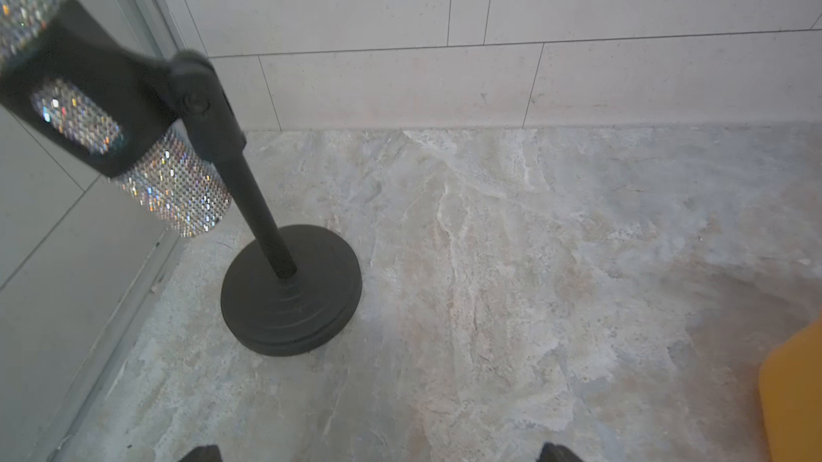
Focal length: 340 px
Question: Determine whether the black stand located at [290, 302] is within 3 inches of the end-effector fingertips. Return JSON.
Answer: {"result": false}

